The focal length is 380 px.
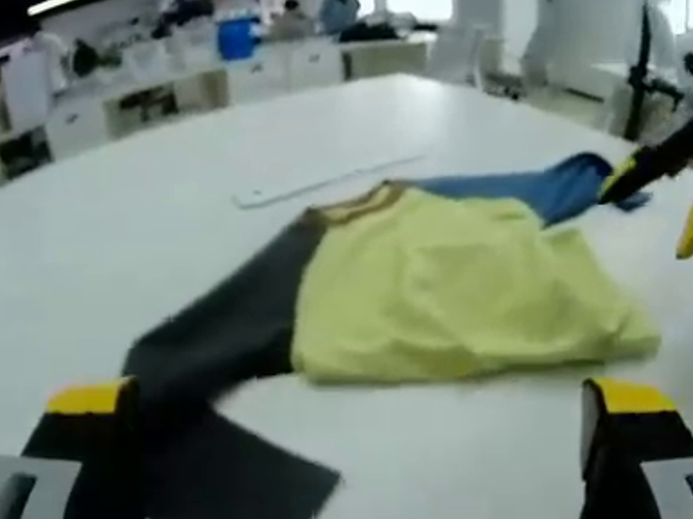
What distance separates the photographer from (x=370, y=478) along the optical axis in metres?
0.198

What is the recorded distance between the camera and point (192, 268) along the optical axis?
1.232ft

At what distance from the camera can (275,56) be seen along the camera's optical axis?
6.928 ft

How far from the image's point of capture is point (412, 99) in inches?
34.80

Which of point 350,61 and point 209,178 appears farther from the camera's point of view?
point 350,61

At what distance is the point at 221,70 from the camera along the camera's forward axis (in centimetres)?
205.2

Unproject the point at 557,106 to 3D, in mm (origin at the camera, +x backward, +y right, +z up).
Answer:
(-3302, 2198, 1543)

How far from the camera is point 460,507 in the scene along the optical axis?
176 millimetres

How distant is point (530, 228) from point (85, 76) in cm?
649.3

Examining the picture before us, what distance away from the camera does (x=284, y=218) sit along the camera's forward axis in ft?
1.466

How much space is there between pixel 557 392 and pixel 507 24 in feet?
14.708

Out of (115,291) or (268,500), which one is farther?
(115,291)

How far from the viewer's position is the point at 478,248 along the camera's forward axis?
1.178 feet

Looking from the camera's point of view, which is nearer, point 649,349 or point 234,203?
point 649,349

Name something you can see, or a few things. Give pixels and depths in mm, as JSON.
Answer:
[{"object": "white bench", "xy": [38, 252], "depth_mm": 420}]

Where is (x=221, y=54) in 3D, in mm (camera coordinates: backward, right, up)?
(-2104, -815, 1292)

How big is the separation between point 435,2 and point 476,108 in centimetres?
500.6

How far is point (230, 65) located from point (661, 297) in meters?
2.312
